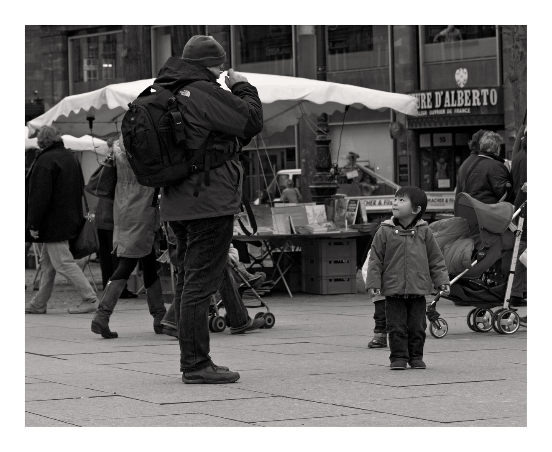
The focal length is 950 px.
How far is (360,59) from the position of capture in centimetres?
2995

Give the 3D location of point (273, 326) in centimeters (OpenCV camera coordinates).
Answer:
(-2, 94, 886)

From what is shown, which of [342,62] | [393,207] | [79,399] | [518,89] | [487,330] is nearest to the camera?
[79,399]

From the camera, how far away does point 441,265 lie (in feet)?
21.1

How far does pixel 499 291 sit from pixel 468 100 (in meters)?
20.4

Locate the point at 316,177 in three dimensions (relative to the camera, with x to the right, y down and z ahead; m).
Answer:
(0.69, -0.82, 16.03)

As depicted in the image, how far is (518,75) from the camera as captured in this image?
15.8 metres

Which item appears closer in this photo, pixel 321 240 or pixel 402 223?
pixel 402 223

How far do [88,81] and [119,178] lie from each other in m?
28.2

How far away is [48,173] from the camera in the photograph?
397 inches

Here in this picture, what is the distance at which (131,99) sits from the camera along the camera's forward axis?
37.4ft

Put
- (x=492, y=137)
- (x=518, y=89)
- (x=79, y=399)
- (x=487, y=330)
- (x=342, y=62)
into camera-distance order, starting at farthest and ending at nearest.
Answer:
(x=342, y=62) > (x=518, y=89) > (x=492, y=137) > (x=487, y=330) > (x=79, y=399)

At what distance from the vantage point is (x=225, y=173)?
5543mm

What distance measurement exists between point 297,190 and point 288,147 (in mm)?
7315

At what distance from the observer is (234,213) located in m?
5.60

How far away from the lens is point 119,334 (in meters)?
8.52

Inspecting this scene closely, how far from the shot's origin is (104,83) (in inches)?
1362

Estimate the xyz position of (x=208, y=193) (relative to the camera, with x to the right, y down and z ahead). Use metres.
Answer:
(-0.39, -0.18, 5.48)

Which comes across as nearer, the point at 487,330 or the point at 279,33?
the point at 487,330

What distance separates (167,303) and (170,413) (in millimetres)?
6528

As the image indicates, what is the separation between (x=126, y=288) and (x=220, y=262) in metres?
6.59

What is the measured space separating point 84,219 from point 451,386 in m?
6.12
